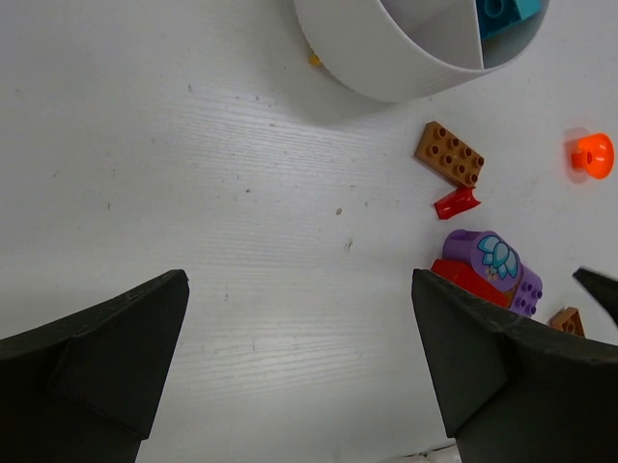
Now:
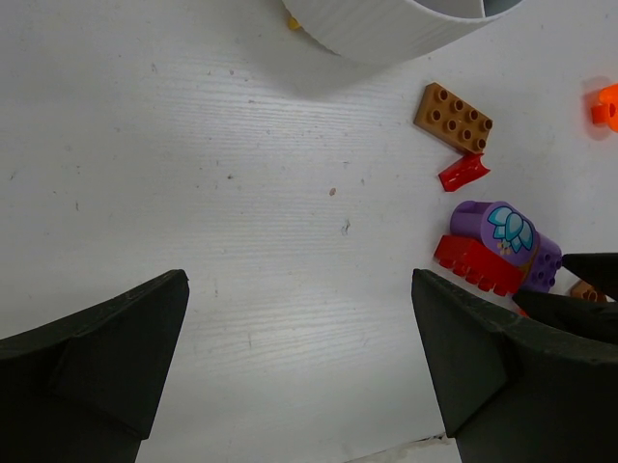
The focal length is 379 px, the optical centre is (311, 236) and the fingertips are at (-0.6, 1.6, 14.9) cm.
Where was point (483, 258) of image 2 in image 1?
[471, 282]
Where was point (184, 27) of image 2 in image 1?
[220, 56]
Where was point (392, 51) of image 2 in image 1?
[401, 91]
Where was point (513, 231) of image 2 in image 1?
[499, 259]
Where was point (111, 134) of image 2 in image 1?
[146, 144]
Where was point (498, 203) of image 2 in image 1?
[487, 232]
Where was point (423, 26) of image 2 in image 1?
[426, 71]
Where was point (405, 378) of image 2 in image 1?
[397, 392]
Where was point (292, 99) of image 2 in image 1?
[308, 126]
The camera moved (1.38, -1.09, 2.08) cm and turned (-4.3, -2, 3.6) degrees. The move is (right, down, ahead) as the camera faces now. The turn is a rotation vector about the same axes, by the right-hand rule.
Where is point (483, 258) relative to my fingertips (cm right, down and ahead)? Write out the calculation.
In image 1: (471, 282)
Lens distortion: small
Without the rotation = (471, 282) rotated by (4.3, 2, -3.6) degrees = (488, 243)
Disparity in y = 243 − 258 = -15 px
Pixels from centre = 243 − 236 = 7 px
Depth = (focal length × move down − pixels from centre × move ahead) ÷ disparity = (379 × (-1.09) − 7 × 2.08) ÷ (-15) = (-413.11 − 14.56) ÷ (-15) = -427.67 ÷ (-15) = 28.5 cm
Right of the camera = (x − centre x) × depth ÷ focal length = (483 − 311) × 28.5 ÷ 379 = 12.9 cm
Down from the camera = (y − centre y) × depth ÷ focal length = (258 − 236) × 28.5 ÷ 379 = 1.7 cm
From the fingertips = (right, down, depth) − fingertips = (12.9, 1.7, 28.5) − (-0.6, 1.6, 14.9) = (13.5, 0.1, 13.6) cm
Would closing now pinch that exact spot? no
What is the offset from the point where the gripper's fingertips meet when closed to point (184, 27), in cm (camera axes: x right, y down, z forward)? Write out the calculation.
In image 1: (220, 56)
Lens distortion: small
Without the rotation = (220, 56) rotated by (4.3, 2, -3.6) degrees = (218, 27)
Disparity in x = 218 − 184 = 34 px
Pixels from centre = 218 − 311 = -93 px
Depth = (focal length × move right − pixels from centre × move ahead) ÷ disparity = (379 × 1.38 − (-93) × 2.08) ÷ 34 = (523.02 − (-193.44)) ÷ 34 = 716.46 ÷ 34 = 21.1 cm
Right of the camera ≈ -7.2 cm
Down from the camera ≈ -11.8 cm
From the fingertips = (right, down, depth) − fingertips = (-7.2, -11.8, 21.1) − (-0.6, 1.6, 14.9) = (-6.6, -13.4, 6.2) cm
Would closing now pinch that exact spot? no
